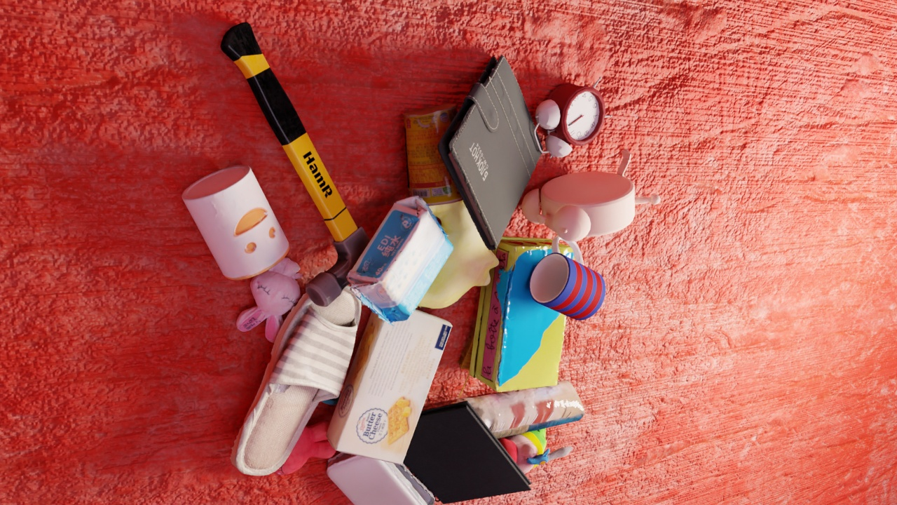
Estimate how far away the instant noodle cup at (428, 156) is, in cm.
81.1
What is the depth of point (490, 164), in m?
0.80
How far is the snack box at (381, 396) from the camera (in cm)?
88.5
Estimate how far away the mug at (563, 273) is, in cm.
90.1
